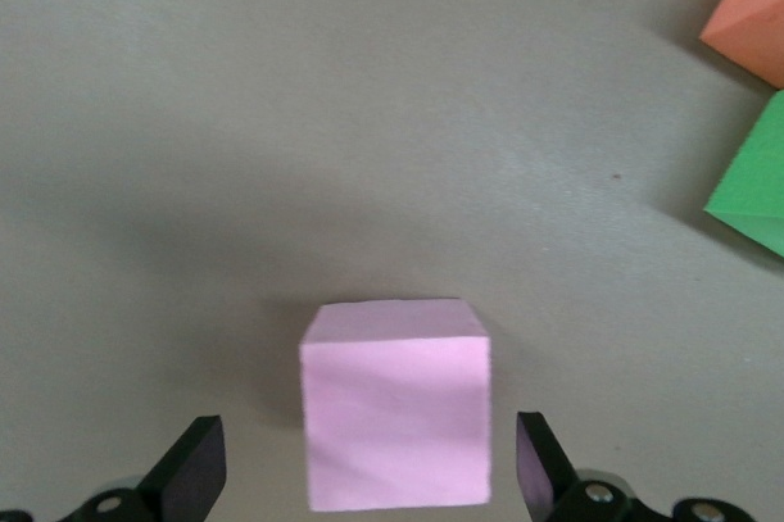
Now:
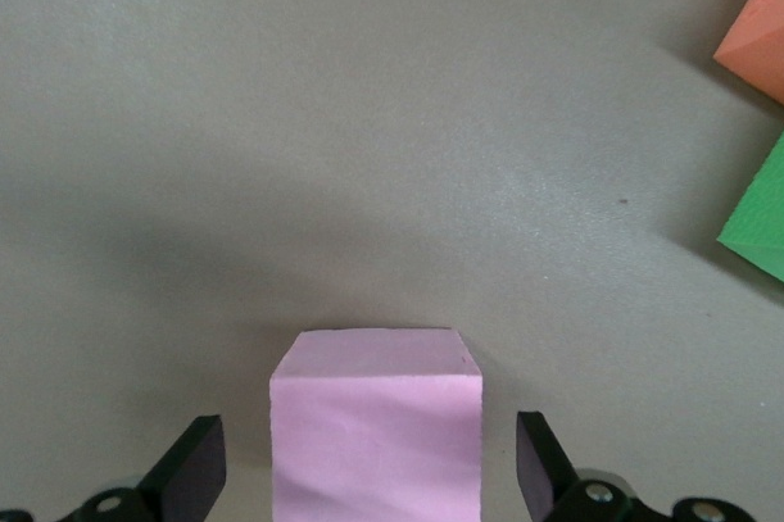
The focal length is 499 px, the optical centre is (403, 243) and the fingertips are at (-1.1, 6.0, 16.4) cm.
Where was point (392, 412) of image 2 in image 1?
[409, 371]
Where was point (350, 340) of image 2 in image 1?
[369, 310]
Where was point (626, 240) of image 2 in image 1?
[620, 212]
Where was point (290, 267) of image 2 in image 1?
[309, 246]
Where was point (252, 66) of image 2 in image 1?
[268, 61]
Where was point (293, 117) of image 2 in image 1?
[308, 107]
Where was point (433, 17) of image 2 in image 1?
[435, 9]
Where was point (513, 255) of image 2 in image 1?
[515, 230]
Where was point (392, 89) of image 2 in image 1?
[399, 78]
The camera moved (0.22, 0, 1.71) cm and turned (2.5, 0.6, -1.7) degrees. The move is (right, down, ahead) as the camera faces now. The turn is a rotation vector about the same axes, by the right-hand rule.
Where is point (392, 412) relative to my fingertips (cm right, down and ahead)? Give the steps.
Match in image 1: (409, 371)
Lens distortion: small, but the parallax is too slight for a reliable depth
Estimated depth ≈ 14.1 cm
Right of the camera = (x - centre x) * depth / focal length = (392 - 403) * 14.1 / 499 = -0.3 cm
Down from the camera = (y - centre y) * depth / focal length = (412 - 243) * 14.1 / 499 = 4.8 cm
Offset = (right, down, depth) - fingertips = (-0.3, 4.8, 14.1) - (-1.1, 6.0, 16.4) = (0.8, -1.2, -2.3) cm
Would the fingertips close on that exact spot? maybe
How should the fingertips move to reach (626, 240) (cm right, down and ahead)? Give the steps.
Match in image 1: (620, 212)
Lens distortion: small
With the camera's turn undone = (620, 212) rotated by (-2.5, -0.6, 1.7) degrees = (614, 240)
Shift in x = 614 - 626 = -12 px
Pixels from centre = 614 - 403 = 211 px
Depth = (focal length * move right - pixels from centre * move ahead) / shift = (499 * 0.22 - 211 * 1.71) / (-12) = (109.78 - 360.81) / (-12) = -251.03 / (-12) = 20.9 cm
Right of the camera = (x - centre x) * depth / focal length = (626 - 403) * 20.9 / 499 = 9.3 cm
Down from the camera = (y - centre y) * depth / focal length = (240 - 243) * 20.9 / 499 = -0.1 cm
Offset = (right, down, depth) - fingertips = (9.3, -0.1, 20.9) - (-1.1, 6.0, 16.4) = (10.4, -6.1, 4.5) cm
Would the fingertips close on that exact spot? no
